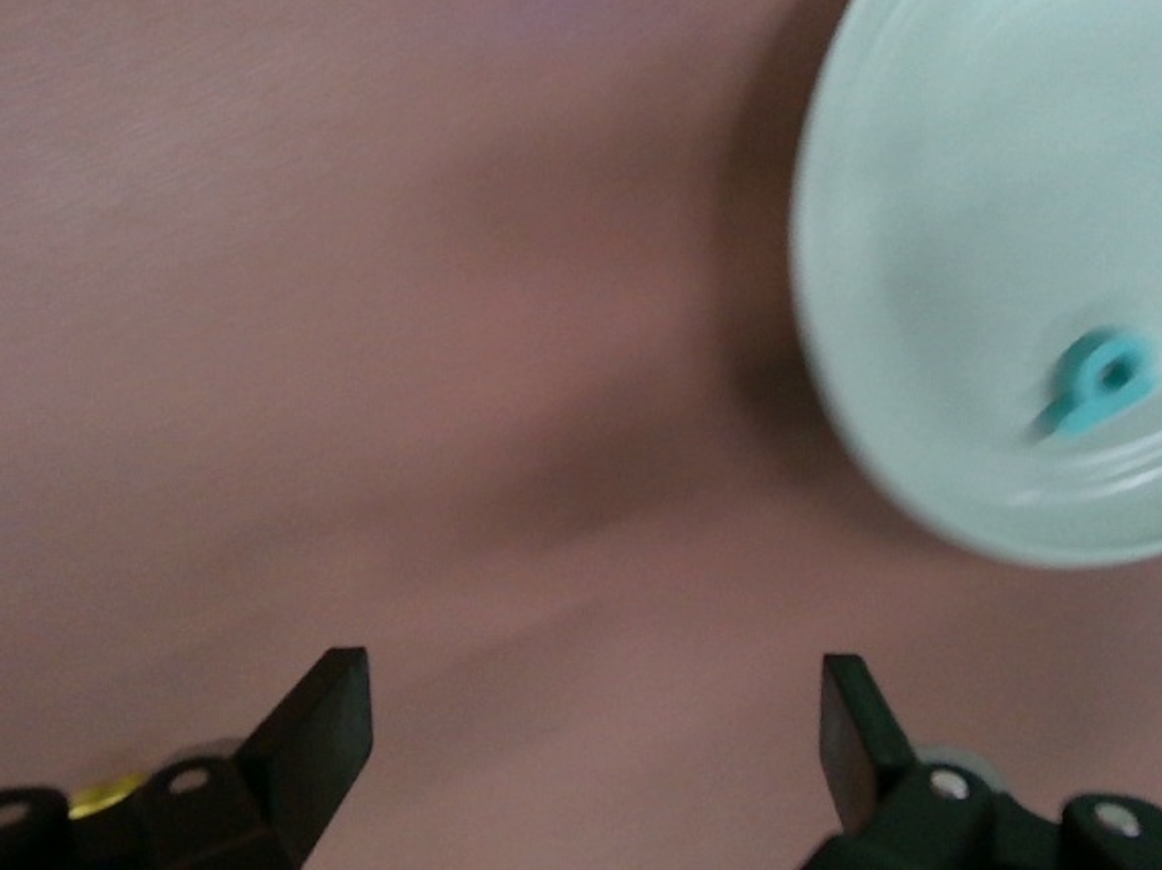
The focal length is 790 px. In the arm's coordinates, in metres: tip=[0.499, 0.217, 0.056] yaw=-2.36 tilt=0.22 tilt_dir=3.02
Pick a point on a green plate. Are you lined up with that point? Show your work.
Green plate: at (1051, 124)
Where the gripper would land: (582, 535)
Error right in the image: about 0.126 m
Error up in the image: about 0.110 m
Image right, in the arm's axes = (cos(yaw), sin(yaw)) = (cos(-2.36), sin(-2.36)) = (-0.710, -0.704)
Image up, in the arm's axes = (-sin(yaw), cos(yaw)) = (0.704, -0.710)
Move = error right * image right + error up * image up = 0.126 * (-0.710, -0.704) + 0.110 * (0.704, -0.710) = (-0.012, -0.167) m
New position = tip + move = (0.499, 0.217) + (-0.012, -0.167) = (0.487, 0.050) m
Distance to move = sqrt((-0.012)^2 + (-0.167)^2) = 0.167 m
Lined up (within 0.02 m)? 0.167 >= 0.02, so no
